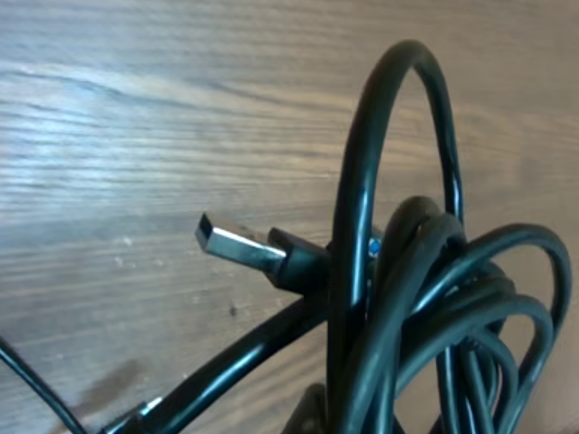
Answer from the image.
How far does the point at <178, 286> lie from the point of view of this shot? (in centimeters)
It's about 27.2 cm away.
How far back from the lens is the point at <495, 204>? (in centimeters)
That's 42.6 cm.
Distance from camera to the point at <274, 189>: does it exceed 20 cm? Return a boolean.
True
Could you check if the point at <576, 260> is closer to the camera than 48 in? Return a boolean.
True
